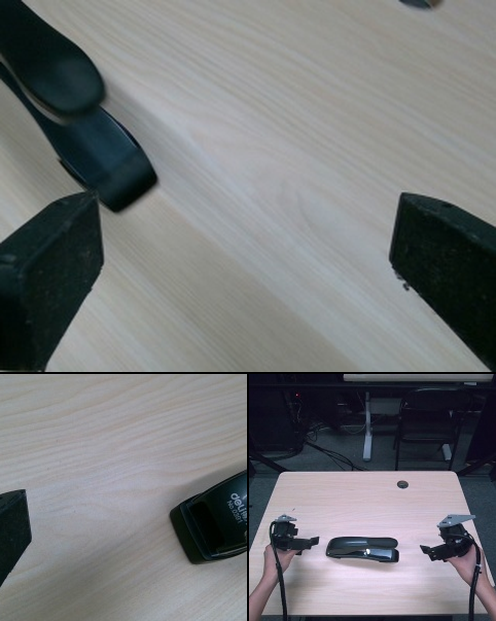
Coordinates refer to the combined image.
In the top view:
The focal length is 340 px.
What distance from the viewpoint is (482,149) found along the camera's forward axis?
0.890 ft

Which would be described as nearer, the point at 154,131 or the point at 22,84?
the point at 22,84

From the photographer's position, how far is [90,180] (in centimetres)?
21.4

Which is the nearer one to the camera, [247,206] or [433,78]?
[247,206]

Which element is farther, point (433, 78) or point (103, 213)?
point (433, 78)

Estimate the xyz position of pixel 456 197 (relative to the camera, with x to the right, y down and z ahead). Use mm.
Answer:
(146, 8, 251)

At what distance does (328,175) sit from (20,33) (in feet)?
0.68

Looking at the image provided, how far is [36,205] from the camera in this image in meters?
0.22

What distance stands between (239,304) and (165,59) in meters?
0.21

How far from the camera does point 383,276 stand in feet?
0.72

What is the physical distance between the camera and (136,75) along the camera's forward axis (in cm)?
27.5

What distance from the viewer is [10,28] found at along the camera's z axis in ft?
0.54

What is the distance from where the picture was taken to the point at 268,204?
0.770ft

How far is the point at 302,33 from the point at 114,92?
17.7cm

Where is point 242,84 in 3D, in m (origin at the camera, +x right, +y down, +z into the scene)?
(-0.005, -0.084, 0.280)

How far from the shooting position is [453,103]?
0.29 m

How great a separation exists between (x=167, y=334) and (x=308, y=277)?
0.299 ft
